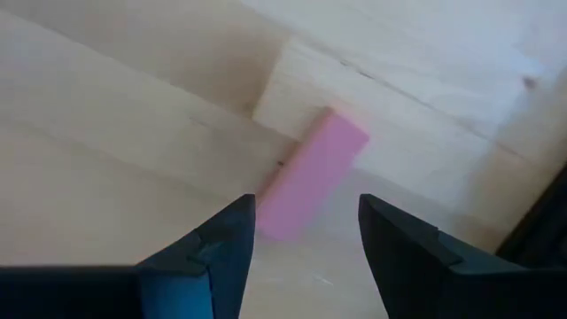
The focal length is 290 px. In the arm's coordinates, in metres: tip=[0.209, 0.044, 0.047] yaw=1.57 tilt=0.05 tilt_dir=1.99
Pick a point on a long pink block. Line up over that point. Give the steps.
Long pink block: pixel (310, 176)
Going straight down, the gripper lands at: (298, 157)
Error right in the picture ≈ 0.008 m
Error up in the picture ≈ -0.012 m
Picture right, in the arm's axes = (cos(yaw), sin(yaw)) = (cos(1.57), sin(1.57)) = (0.001, 1.000)
Picture up, in the arm's axes = (-sin(yaw), cos(yaw)) = (-1.000, 0.001)
Move = error right · picture right + error up · picture up = 0.008 · (0.001, 1.000) + (-0.012) · (-1.000, 0.001) = (0.012, 0.008) m
Target = tip + move = (0.209, 0.044) + (0.012, 0.008) = (0.221, 0.052) m
Distance to move = √(0.012² + 0.008²) = 0.014 m
Lined up already (within 0.02 m)? 0.014 < 0.02, so yes
